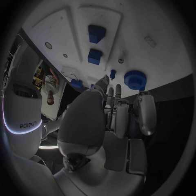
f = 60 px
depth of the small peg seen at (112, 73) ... 5.3 in.
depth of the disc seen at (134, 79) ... 4.6 in.
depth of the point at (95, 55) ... 3.4 in.
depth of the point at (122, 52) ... 3.2 in.
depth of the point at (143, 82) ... 4.5 in.
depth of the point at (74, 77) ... 7.9 in.
